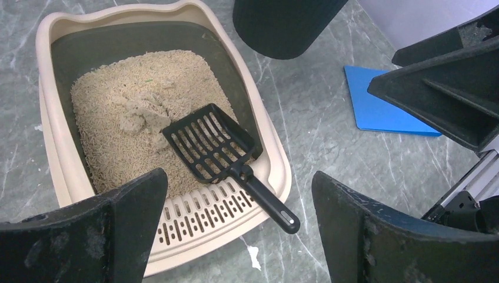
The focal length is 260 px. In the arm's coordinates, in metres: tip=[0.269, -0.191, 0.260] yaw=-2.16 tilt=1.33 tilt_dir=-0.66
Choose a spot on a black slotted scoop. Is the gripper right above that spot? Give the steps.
Black slotted scoop: pixel (210, 141)
Spot straight below the gripper: (201, 216)
Offset right in the picture ~ 0.008 m
Offset up in the picture ~ 0.117 m
Picture right, in the arm's axes = (cos(yaw), sin(yaw)) = (cos(-2.16), sin(-2.16)) = (-0.556, -0.831)
Picture up, in the arm's axes = (-sin(yaw), cos(yaw)) = (0.831, -0.556)
Move = offset right * picture right + offset up * picture up = 0.008 * (-0.556, -0.831) + 0.117 * (0.831, -0.556) = (0.093, -0.072) m
New position = tip + move = (0.269, -0.191) + (0.093, -0.072) = (0.362, -0.263) m
Distance to move = sqrt(0.093**2 + (-0.072)**2) = 0.118 m
Lined up (within 0.02 m)? 0.118 >= 0.02, so no
